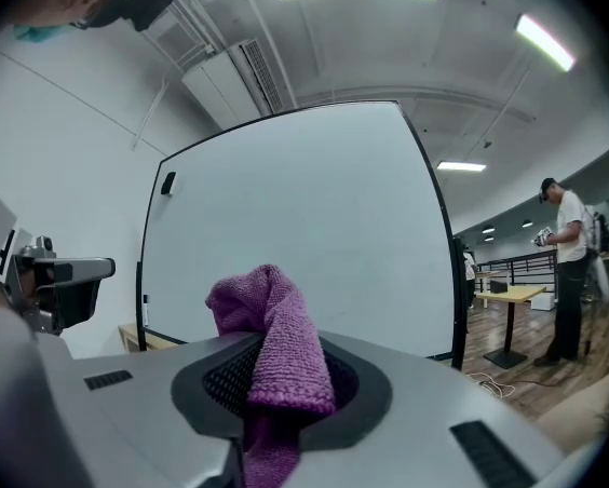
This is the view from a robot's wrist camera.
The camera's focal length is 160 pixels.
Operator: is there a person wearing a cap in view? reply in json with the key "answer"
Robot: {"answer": "yes"}
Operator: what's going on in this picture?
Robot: a wide-angle view of a purple cloth held in front of a blank whiteboard, in a room with wooden floors and someone standing off to the right.
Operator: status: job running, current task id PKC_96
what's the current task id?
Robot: PKC_96
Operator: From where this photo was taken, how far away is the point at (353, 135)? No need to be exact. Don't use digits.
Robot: forty-eight centimetres
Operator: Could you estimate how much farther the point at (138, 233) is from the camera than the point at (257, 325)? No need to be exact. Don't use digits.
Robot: seventy-three centimetres
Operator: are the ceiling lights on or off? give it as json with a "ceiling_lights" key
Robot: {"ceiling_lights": "on"}
